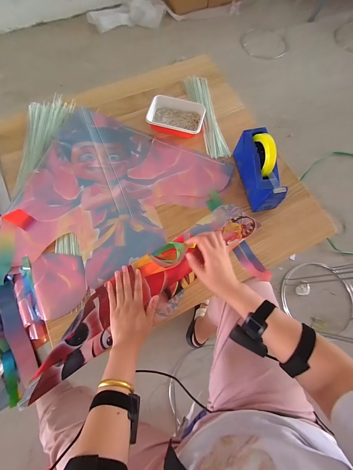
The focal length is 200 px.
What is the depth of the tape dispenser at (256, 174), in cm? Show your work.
Opposite edges: (248, 129), (270, 209)
True size ≈ 21.9 cm
Apparent size = √((270 − 248)² + (209 − 129)²) = 83 px
Distance = focal length × true size / apparent size = 200 × 21.9 / 83 = 52.8 cm
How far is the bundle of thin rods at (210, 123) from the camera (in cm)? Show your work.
Opposite edges: (193, 76), (220, 158)
True size ≈ 27.7 cm
Apparent size = √((220 − 193)² + (158 − 76)²) = 86 px
Distance = focal length × true size / apparent size = 200 × 27.7 / 86 = 64.4 cm
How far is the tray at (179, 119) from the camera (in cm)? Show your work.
Opposite edges: (148, 110), (202, 124)
True size ≈ 17.5 cm
Apparent size = √((202 − 148)² + (124 − 110)²) = 56 px
Distance = focal length × true size / apparent size = 200 × 17.5 / 56 = 62.5 cm
